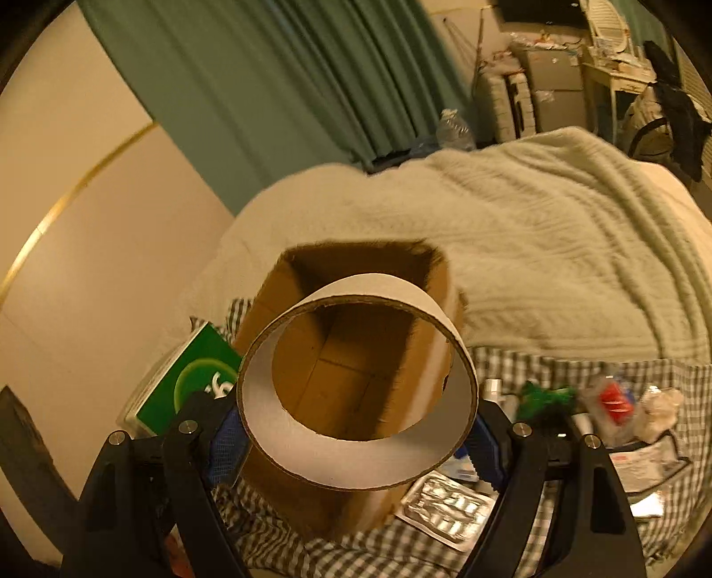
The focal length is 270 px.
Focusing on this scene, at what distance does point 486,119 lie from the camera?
4.863 ft

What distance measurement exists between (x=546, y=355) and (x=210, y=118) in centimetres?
122.0

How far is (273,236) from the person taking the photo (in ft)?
2.045

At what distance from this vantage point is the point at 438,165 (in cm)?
59.0

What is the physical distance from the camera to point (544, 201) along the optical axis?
0.386m

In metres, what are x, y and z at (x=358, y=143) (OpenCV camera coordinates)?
(0.026, -1.205, 1.897)

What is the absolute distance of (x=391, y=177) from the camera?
0.631 meters

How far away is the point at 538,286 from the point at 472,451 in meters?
0.310

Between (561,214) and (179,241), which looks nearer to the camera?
(561,214)

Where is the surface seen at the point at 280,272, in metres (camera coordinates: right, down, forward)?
(-0.100, -0.033, 0.357)

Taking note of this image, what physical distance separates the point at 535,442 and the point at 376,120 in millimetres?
2346

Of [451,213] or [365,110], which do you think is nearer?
[451,213]

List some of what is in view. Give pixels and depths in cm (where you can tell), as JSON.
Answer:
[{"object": "green packet", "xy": [542, 395], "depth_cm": 24.5}, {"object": "medicine box", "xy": [195, 382], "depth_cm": 19.6}, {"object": "blister pack", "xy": [450, 507], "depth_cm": 20.9}, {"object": "pale blanket", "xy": [556, 231], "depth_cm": 35.3}, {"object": "white cardboard tape ring", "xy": [356, 463]}, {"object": "checked cloth", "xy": [556, 369], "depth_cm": 25.5}]

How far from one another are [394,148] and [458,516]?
240.1cm

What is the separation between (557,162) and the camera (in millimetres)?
412

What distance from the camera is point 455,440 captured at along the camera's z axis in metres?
0.083

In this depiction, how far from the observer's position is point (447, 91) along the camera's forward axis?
149.2cm

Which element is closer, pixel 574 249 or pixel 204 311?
pixel 574 249
